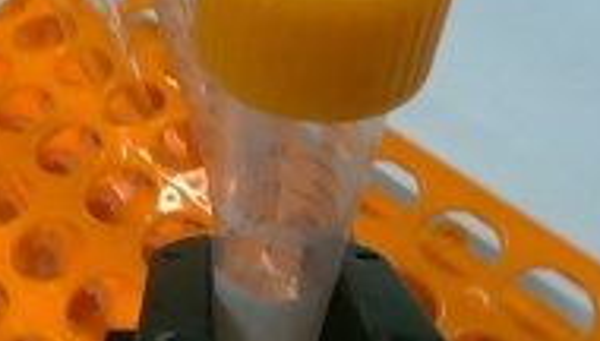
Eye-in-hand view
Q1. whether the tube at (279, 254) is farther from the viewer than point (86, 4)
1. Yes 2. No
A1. 2. No

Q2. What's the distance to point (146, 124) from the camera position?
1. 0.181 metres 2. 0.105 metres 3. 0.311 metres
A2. 1. 0.181 metres

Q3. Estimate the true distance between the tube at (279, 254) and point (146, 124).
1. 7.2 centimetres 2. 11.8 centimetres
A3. 2. 11.8 centimetres

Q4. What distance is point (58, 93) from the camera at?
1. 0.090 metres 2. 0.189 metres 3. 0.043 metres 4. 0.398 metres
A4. 2. 0.189 metres

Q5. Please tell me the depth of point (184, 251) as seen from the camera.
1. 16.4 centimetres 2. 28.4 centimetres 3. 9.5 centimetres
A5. 3. 9.5 centimetres

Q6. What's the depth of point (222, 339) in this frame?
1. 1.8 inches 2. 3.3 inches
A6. 2. 3.3 inches

